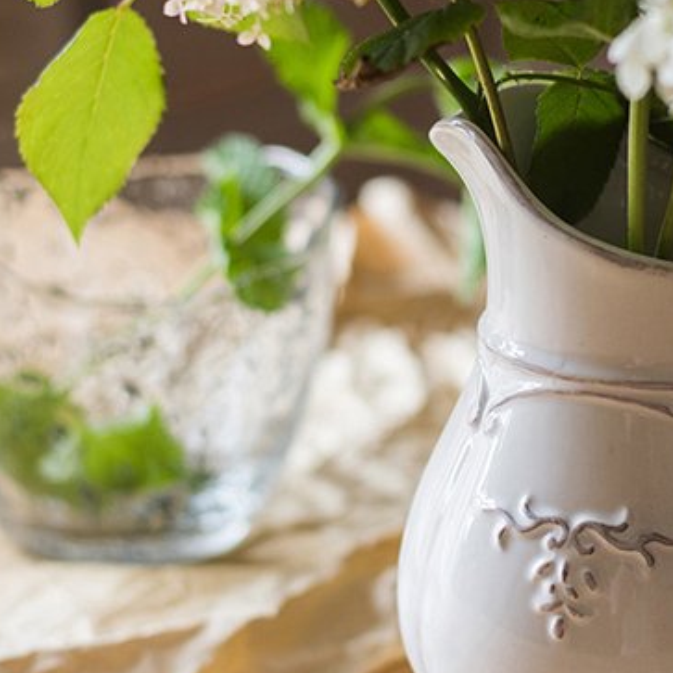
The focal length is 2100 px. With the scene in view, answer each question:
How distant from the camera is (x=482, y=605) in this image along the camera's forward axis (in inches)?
27.3

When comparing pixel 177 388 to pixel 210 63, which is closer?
pixel 177 388

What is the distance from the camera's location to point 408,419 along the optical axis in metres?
1.16

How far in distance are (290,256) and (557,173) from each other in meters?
0.37

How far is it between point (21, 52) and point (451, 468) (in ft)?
9.47

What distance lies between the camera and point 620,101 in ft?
2.27

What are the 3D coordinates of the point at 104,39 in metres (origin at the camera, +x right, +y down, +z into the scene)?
(-0.08, -0.10, 0.73)

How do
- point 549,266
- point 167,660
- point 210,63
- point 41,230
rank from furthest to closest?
point 210,63 → point 41,230 → point 167,660 → point 549,266

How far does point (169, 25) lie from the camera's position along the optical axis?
8.97 ft

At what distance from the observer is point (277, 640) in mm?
939

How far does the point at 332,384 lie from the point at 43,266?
183 mm

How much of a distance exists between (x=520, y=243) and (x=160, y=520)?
1.32ft

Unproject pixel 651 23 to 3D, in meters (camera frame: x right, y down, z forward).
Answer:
(0.08, -0.08, 0.53)

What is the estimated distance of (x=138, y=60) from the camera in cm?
73

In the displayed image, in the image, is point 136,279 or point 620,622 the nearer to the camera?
point 620,622

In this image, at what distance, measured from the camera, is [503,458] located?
0.69 metres

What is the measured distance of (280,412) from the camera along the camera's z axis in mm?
1052

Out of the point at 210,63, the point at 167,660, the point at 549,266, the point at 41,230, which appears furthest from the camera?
the point at 210,63

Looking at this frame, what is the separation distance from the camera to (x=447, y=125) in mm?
677

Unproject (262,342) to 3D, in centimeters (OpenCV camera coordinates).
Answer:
(-4, 0, 103)

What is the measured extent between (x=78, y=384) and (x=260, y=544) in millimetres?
119

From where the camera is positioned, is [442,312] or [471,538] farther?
[442,312]

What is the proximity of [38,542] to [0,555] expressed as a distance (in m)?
0.02
